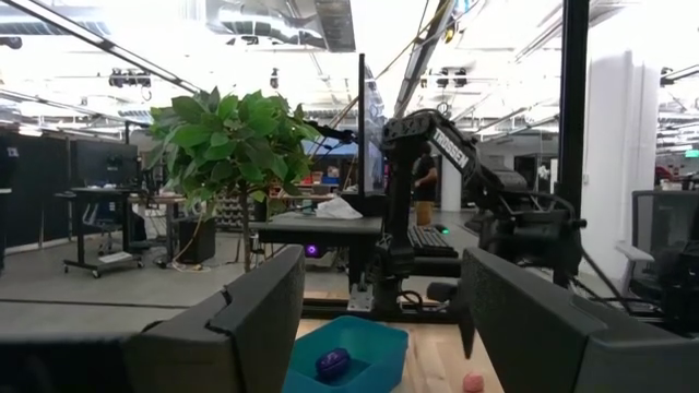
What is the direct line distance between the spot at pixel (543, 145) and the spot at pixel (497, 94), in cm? 96.8
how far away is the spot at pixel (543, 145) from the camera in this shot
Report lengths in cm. 493.0
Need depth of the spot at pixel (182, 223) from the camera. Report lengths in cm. 433.0
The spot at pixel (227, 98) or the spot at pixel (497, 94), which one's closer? spot at pixel (227, 98)
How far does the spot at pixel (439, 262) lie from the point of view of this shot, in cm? 110.2
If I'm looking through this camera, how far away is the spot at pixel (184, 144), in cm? 43.9
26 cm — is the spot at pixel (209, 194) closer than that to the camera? no
